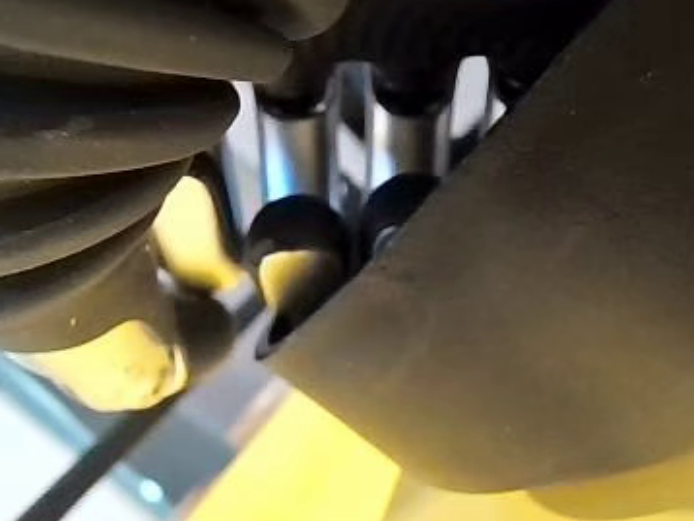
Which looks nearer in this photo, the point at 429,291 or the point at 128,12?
the point at 128,12

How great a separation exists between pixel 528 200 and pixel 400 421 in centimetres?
4.5

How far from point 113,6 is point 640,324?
80 mm

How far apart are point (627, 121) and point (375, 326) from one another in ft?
0.138

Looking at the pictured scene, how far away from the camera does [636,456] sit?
0.343ft

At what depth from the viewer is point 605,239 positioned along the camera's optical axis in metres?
0.077

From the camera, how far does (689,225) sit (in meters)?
0.075

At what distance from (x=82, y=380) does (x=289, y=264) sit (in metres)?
0.039

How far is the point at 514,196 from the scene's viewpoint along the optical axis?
0.247 ft

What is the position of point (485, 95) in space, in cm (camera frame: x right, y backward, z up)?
(2.4, -10.5, 2.9)

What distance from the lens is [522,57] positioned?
89 mm

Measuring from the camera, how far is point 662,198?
0.240 ft

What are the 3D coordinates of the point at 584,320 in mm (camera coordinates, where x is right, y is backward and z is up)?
(34, -86, -9)

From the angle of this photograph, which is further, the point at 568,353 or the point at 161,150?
the point at 568,353

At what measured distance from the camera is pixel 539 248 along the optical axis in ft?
0.257

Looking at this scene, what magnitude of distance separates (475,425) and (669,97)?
0.195 ft

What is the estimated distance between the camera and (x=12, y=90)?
0.048m

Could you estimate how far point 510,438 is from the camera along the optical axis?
0.105 meters

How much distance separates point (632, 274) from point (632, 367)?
0.022 m

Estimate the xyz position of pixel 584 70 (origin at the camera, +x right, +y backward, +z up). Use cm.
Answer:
(2.6, -6.6, 2.0)

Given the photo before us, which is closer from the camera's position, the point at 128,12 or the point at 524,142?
the point at 128,12
